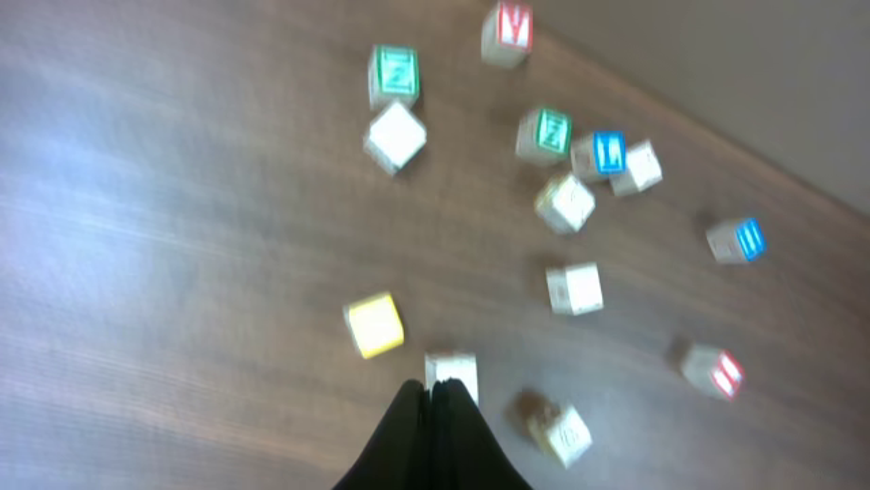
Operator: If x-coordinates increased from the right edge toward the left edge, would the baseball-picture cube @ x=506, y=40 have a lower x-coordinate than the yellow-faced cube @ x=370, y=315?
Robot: yes
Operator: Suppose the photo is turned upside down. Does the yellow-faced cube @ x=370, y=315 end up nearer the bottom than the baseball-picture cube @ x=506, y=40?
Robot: no
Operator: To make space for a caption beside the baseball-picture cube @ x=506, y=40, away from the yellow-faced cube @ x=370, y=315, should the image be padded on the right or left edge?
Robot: right
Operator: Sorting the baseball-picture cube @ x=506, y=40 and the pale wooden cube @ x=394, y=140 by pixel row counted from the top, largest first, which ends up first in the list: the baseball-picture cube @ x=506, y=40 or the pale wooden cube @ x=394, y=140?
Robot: the pale wooden cube
